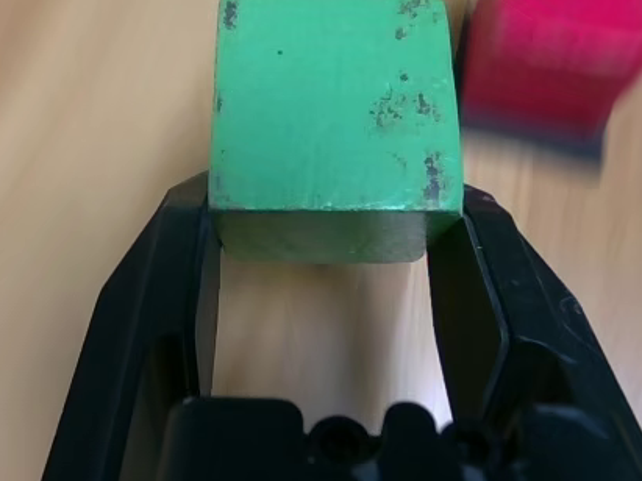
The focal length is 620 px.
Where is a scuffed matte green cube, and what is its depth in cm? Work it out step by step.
Pixel: (336, 102)
Edges: (213, 127), (460, 127)
Size in pixels = 460 - 213 = 247 px
Real size ≈ 3.8 cm
Distance = focal length · real size / size in pixels = 620 · 3.8 / 247 = 9.5 cm
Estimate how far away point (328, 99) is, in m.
0.095
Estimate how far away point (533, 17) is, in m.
0.149
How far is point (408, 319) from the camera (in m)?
0.156
